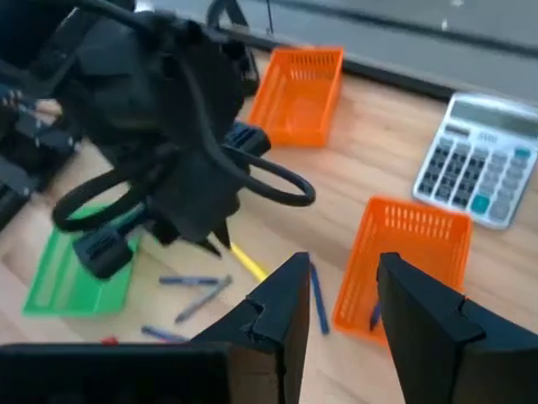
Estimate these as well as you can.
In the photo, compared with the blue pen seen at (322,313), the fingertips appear higher.
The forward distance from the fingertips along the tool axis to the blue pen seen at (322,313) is 25.7 cm.
